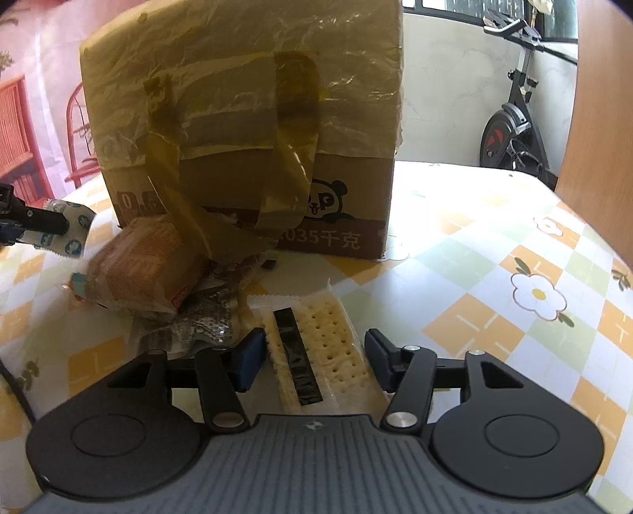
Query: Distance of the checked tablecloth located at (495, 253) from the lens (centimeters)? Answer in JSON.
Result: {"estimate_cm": 24}
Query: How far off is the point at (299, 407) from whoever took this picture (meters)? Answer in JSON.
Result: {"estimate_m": 0.11}
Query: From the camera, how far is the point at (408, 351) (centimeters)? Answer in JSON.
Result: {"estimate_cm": 9}
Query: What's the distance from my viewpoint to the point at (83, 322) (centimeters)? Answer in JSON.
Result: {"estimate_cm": 18}
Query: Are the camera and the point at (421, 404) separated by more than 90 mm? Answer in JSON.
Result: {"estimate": false}
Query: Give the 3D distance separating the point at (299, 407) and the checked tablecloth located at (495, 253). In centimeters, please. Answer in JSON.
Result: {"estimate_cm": 23}
